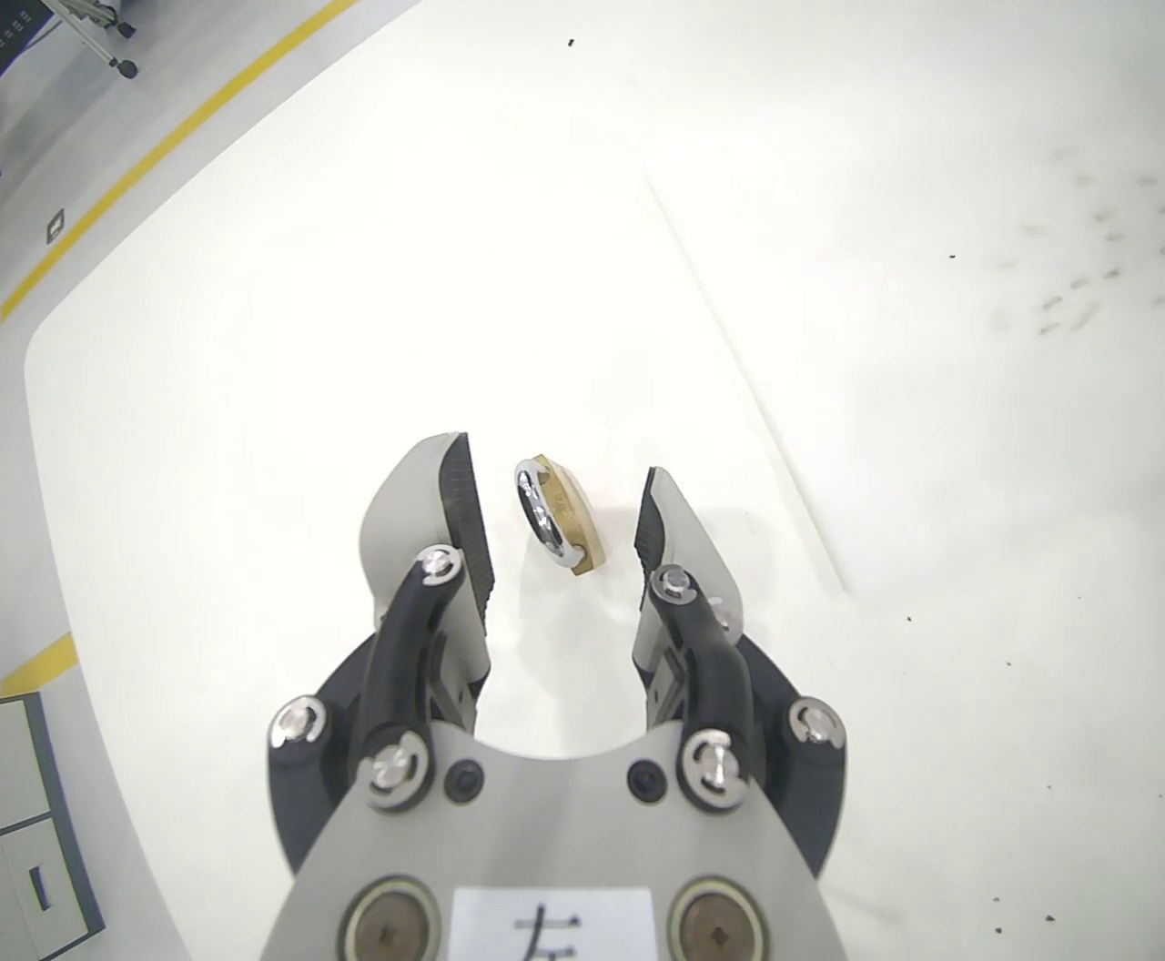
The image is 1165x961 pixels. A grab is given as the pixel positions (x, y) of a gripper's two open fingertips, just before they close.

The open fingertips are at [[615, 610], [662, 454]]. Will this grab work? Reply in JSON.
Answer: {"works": false, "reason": "misses"}

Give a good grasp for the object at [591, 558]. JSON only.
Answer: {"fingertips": [[519, 525], [606, 507]]}

